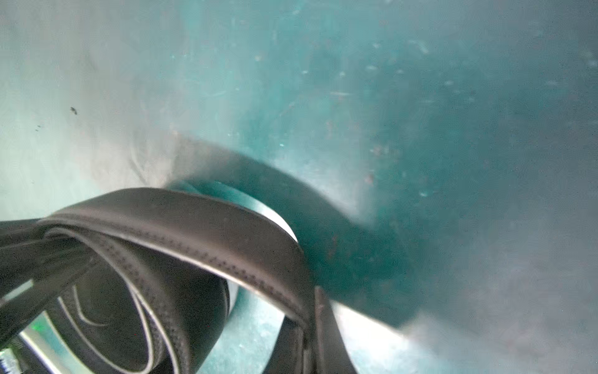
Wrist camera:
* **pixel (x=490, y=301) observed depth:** 8cm
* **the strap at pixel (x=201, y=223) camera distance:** 8cm
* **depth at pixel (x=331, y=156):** 9cm
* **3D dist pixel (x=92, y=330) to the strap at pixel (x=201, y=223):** 12cm
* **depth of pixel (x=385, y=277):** 9cm
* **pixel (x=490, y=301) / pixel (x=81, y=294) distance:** 21cm
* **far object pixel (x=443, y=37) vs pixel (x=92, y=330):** Pixel (x=92, y=330)
